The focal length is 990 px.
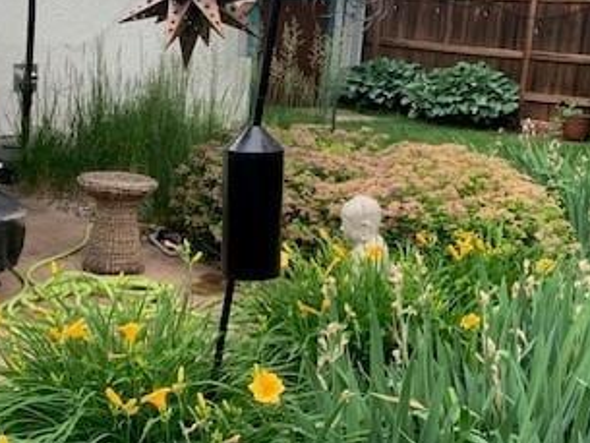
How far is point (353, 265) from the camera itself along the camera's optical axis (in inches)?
132

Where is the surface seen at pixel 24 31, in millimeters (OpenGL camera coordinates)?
(-2025, 1421, -7350)

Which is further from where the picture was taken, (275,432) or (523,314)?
(523,314)

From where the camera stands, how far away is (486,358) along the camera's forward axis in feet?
8.63

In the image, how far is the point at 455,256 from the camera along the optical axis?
3745 mm

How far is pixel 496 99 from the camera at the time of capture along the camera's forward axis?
12546mm

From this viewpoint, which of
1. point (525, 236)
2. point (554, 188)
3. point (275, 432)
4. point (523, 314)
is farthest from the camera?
point (554, 188)

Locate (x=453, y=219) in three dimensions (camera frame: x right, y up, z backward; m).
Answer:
(0.68, 0.01, -4.42)

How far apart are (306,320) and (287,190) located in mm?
1608

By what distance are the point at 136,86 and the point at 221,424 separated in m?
4.52

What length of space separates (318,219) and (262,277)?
203 centimetres

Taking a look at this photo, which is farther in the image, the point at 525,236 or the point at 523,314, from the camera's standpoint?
the point at 525,236

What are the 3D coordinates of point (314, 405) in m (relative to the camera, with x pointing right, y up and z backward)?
(0.05, -0.49, -2.66)

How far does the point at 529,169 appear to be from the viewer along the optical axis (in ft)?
18.8

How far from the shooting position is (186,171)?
5.25 m

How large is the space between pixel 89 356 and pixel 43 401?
7.1 inches

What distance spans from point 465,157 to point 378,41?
30.5 ft

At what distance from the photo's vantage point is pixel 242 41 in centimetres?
948

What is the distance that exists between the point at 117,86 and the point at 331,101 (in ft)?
7.20

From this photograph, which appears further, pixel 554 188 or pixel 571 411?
pixel 554 188

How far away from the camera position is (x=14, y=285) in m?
4.46

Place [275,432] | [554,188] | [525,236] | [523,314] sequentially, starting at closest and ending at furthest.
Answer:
[275,432]
[523,314]
[525,236]
[554,188]

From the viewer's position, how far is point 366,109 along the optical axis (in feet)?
44.6
